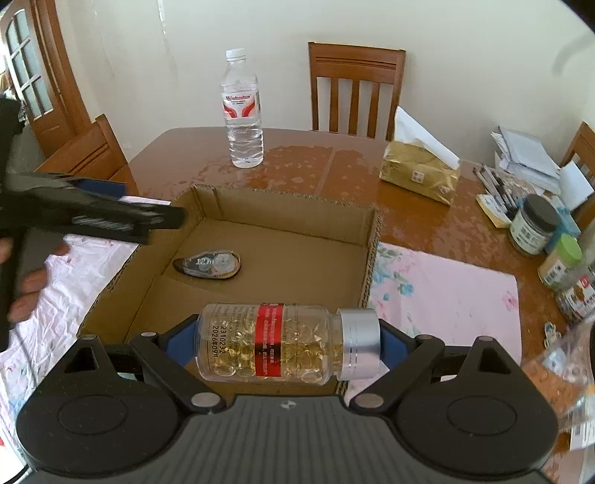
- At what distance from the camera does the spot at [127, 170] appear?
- 54.5 centimeters.
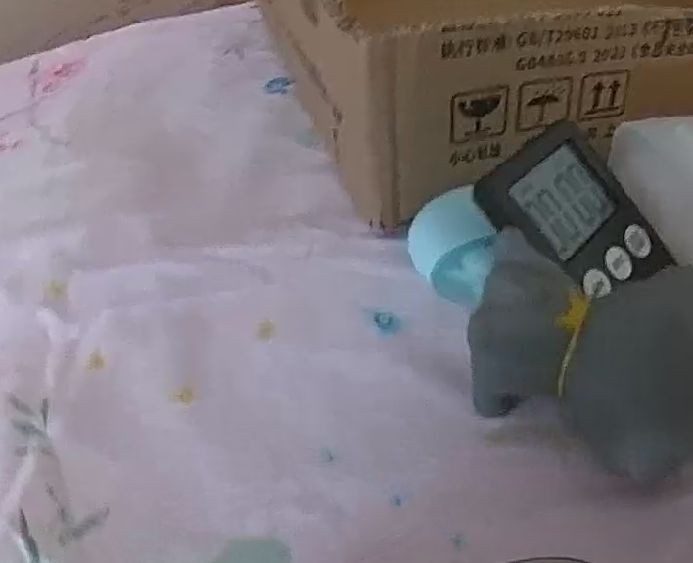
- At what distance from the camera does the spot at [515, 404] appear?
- 19.5 centimeters.
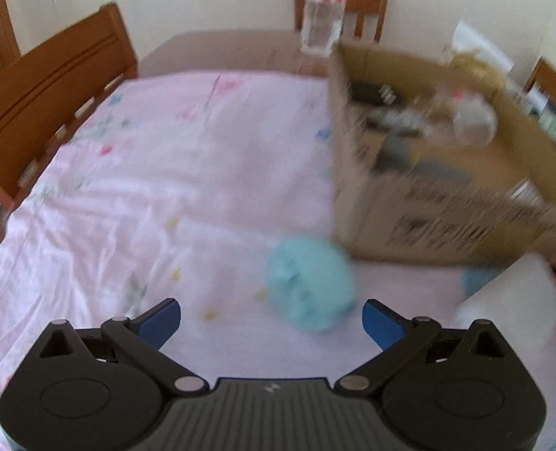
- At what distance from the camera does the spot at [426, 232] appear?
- 14.5 centimeters.
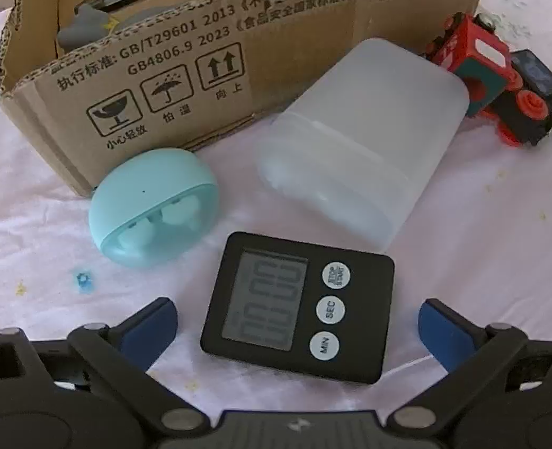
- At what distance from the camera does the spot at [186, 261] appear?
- 16.3 centimeters.
